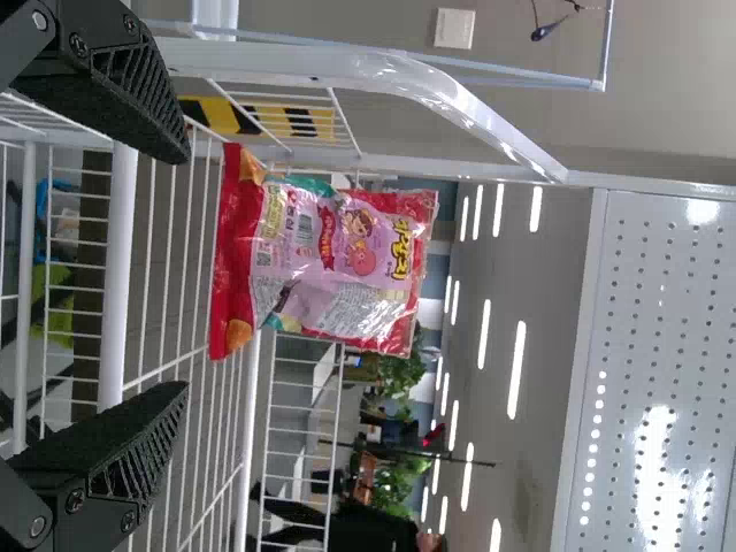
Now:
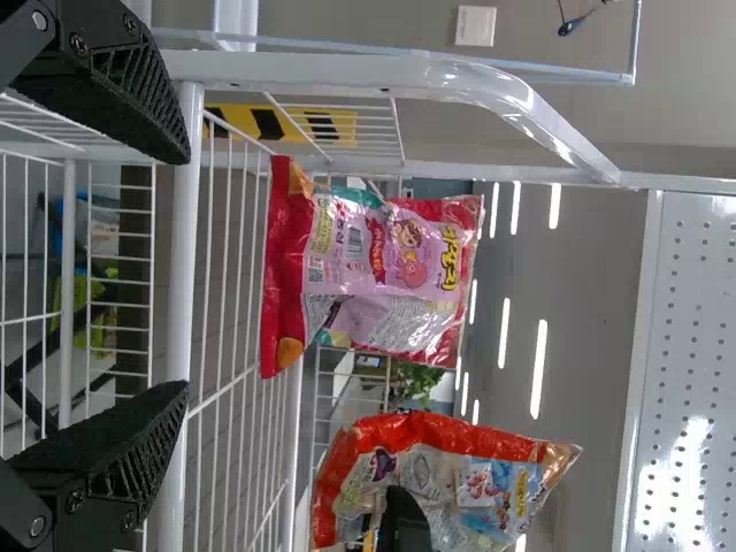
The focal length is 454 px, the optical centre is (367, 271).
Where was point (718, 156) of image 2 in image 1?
[683, 164]
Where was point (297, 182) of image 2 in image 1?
[247, 168]
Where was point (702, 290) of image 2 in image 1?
[641, 285]
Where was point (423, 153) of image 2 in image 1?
[400, 152]
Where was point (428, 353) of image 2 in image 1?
[379, 341]
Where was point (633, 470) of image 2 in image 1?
[575, 457]
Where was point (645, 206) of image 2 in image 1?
[591, 204]
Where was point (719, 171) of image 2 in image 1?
[685, 179]
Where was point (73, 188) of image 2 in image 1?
[33, 170]
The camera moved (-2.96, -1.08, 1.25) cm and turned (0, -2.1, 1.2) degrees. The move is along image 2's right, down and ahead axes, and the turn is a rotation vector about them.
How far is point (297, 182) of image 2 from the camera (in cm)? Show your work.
Same point in image 1: (247, 168)
Lens distortion: small
With the camera's turn undone = (247, 168) rotated by (0, 2.1, -1.2) degrees = (263, 171)
Parallax in x = 263 − 297 = -34 px
Pixels from centre = 263 − 367 = -104 px
Depth = (focal length × move right − pixels from centre × move ahead) ÷ parallax = (454 × (-2.96) − (-104) × 1.25) ÷ (-34) = (-1343.84 − (-130)) ÷ (-34) = -1213.84 ÷ (-34) = 35.7 cm
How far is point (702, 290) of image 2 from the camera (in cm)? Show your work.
Same point in image 1: (641, 285)
Lens distortion: small
With the camera's turn undone = (641, 285) rotated by (0, 2.1, -1.2) degrees = (664, 279)
Parallax in x = 664 − 702 = -38 px
Pixels from centre = 664 − 367 = 297 px
Depth = (focal length × move right − pixels from centre × move ahead) ÷ parallax = (454 × (-2.96) − 297 × 1.25) ÷ (-38) = (-1343.84 − 371.25) ÷ (-38) = -1715.09 ÷ (-38) = 45.1 cm
